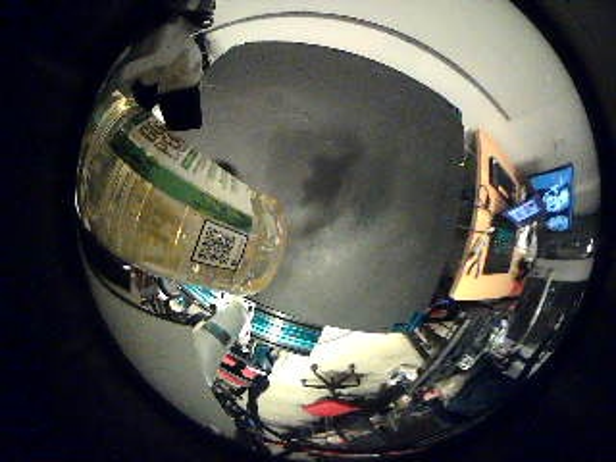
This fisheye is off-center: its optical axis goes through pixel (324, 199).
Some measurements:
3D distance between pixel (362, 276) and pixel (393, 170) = 280 millimetres
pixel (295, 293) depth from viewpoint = 302 millimetres
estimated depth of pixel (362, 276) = 323 millimetres
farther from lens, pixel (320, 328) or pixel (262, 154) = Pixel (320, 328)
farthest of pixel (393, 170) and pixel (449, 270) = Pixel (449, 270)
